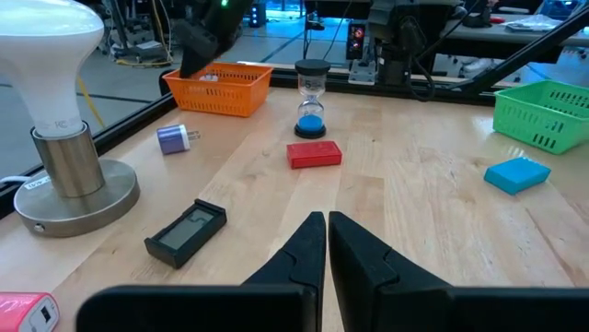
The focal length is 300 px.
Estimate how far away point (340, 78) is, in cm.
60.9
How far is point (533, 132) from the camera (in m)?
0.394
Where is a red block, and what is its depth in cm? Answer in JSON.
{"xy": [316, 153], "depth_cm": 35.6}
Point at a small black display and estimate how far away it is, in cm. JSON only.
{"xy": [172, 245], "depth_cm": 23.5}
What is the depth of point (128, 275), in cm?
22.6
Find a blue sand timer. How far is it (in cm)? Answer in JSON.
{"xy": [311, 68], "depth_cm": 37.0}
